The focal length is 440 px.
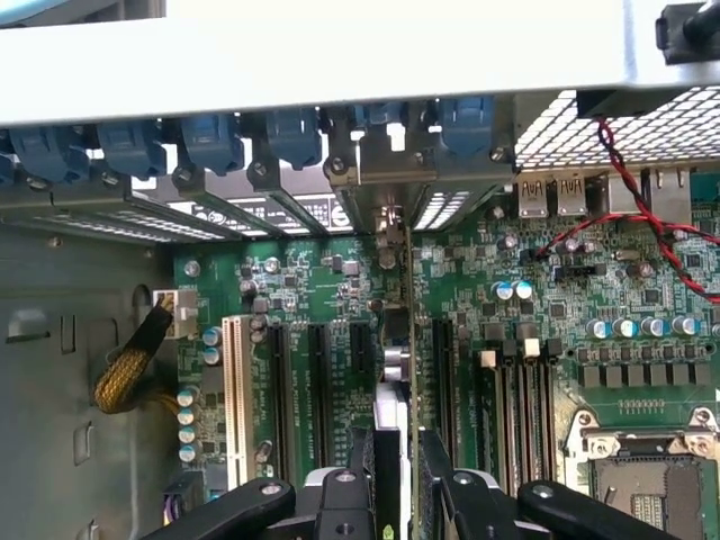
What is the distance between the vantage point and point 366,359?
0.718 feet

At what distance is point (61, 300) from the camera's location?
158 mm

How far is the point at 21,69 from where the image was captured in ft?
0.25

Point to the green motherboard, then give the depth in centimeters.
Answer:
(304,282), 22.5 centimeters

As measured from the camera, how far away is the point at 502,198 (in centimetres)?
21.2

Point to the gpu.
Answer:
(389, 387)

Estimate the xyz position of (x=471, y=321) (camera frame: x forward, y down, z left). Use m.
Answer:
(0.220, 0.023, -0.056)

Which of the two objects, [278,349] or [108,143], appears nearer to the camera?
[108,143]

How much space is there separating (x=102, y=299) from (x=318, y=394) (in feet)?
0.35

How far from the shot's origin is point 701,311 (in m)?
0.21

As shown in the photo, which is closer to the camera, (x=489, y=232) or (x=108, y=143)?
(x=108, y=143)

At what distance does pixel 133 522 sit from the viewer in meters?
0.20

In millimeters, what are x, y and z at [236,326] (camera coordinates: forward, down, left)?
(213, 25, 59)

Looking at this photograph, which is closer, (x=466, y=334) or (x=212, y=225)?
(x=212, y=225)

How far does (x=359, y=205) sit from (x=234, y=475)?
0.15 metres

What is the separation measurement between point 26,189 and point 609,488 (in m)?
0.26

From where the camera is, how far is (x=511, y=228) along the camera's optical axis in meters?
0.22

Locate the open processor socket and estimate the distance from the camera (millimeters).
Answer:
(646, 474), 211 millimeters

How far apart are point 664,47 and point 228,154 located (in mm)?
89

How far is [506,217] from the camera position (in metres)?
0.22
